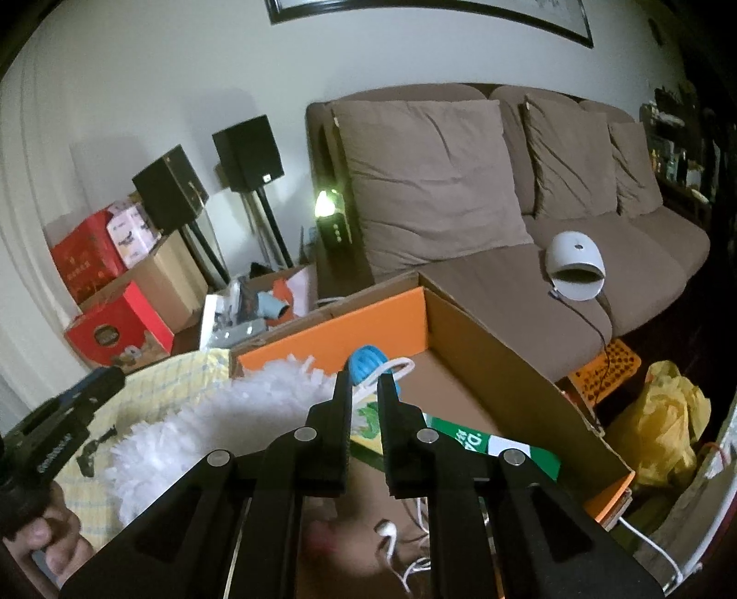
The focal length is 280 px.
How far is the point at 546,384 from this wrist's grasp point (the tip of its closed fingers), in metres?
0.156

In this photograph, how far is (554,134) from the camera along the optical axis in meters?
0.702

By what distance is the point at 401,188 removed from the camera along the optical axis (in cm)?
69.8

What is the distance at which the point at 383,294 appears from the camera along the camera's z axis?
1.100 ft

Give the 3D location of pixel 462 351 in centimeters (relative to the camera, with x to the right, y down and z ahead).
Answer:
(11.2, 5.1, 29.9)

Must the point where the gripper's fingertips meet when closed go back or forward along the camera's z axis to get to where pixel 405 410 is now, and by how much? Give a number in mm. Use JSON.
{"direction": "back", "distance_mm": 35}

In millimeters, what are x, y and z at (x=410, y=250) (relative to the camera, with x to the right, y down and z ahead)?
(129, -144, 728)

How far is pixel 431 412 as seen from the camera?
11.51 inches

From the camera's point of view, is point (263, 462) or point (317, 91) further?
point (317, 91)

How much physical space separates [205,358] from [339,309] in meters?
0.236

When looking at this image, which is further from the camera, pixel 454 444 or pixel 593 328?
pixel 593 328

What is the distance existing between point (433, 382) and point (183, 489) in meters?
0.308

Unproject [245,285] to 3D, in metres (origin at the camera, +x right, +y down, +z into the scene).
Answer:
(-0.318, -0.055, 0.736)

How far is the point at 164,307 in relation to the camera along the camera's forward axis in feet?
2.285

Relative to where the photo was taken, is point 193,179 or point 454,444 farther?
point 193,179

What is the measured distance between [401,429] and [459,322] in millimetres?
224

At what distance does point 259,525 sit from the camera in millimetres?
42

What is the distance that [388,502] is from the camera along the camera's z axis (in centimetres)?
21.1

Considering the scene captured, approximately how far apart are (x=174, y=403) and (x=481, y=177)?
0.897 meters

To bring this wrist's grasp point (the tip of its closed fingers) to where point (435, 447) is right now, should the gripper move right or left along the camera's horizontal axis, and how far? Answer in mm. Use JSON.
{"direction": "right", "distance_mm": 20}

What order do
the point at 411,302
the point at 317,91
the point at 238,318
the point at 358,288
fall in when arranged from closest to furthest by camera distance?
the point at 411,302 < the point at 358,288 < the point at 238,318 < the point at 317,91

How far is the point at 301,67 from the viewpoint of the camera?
70.6 centimetres

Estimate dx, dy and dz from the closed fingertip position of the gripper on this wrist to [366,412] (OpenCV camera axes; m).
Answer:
(0.003, 0.053, 0.097)

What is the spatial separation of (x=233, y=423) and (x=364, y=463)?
0.150m

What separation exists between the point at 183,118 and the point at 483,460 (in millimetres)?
1170

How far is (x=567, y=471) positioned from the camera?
15.5 centimetres

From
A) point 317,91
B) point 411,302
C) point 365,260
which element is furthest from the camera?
point 317,91
